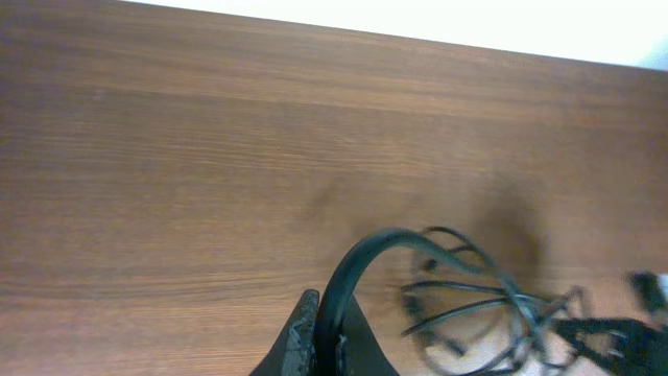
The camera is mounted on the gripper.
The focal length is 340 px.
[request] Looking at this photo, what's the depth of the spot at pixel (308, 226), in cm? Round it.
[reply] 45 centimetres.
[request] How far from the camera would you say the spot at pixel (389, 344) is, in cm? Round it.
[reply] 43 centimetres.
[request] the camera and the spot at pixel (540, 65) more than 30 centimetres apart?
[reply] Yes.
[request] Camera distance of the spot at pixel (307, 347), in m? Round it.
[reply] 0.06 metres.
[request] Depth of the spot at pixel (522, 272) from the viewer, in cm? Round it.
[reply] 50 centimetres.
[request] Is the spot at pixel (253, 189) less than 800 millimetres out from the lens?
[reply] Yes.
